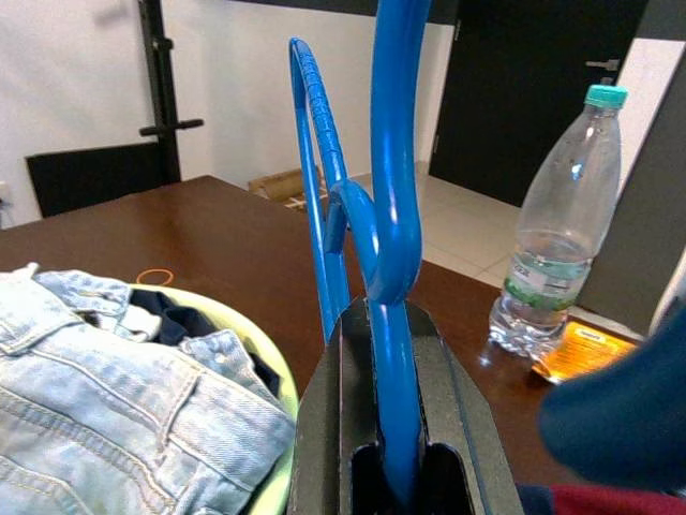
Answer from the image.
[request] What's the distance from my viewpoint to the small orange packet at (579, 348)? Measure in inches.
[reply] 18.7 in
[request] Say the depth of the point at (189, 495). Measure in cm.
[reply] 22.9 cm
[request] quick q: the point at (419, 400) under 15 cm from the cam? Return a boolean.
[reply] true
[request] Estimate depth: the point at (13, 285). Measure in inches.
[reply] 13.5 in
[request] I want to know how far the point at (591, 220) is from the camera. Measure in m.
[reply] 0.381 m
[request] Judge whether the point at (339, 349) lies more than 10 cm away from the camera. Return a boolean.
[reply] false
